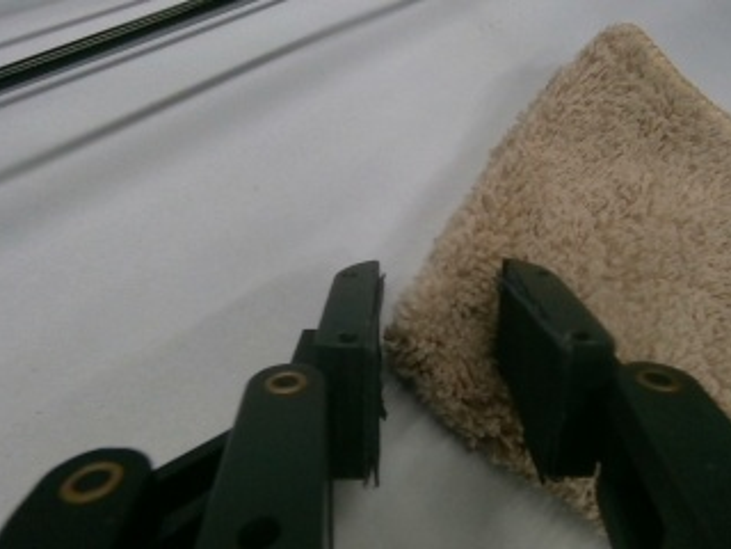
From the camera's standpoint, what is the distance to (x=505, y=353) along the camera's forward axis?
0.290 ft

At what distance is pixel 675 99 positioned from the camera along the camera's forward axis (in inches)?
5.05

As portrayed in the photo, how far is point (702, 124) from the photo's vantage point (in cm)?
12.8

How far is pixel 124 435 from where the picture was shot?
3.86 inches

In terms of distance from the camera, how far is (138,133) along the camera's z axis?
0.130 meters

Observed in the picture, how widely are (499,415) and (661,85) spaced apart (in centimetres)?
10.2

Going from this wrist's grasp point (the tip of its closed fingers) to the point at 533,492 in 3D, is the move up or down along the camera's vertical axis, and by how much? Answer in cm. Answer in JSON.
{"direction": "down", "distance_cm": 3.8}

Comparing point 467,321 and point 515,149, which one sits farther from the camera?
point 515,149

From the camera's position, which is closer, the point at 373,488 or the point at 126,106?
the point at 373,488

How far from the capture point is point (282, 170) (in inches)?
5.19

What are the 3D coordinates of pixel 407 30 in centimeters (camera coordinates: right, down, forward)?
(1.4, -8.1, 16.5)

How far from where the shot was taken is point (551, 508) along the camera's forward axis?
99mm

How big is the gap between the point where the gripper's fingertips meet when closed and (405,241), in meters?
0.022

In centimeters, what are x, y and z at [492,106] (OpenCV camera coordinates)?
(4.0, -5.3, 15.6)

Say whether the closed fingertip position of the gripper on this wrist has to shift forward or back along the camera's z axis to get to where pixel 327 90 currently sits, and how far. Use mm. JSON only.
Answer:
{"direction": "forward", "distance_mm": 34}

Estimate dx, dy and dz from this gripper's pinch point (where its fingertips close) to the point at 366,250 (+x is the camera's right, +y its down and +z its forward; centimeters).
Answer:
(-1.5, -1.4, 1.2)

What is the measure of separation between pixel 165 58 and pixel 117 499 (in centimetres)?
12.7

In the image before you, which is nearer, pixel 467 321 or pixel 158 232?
pixel 467 321

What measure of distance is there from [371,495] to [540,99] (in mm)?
104

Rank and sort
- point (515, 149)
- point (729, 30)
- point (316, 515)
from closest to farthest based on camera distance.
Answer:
point (316, 515), point (515, 149), point (729, 30)

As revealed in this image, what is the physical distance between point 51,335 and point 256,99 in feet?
0.261

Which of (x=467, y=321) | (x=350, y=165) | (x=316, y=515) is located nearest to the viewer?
(x=316, y=515)

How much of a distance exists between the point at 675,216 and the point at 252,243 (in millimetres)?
101

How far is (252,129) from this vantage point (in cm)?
13.6

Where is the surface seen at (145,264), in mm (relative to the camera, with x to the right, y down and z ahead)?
(-50, -2, 114)

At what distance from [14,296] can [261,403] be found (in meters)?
0.075

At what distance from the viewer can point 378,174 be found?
13.6cm
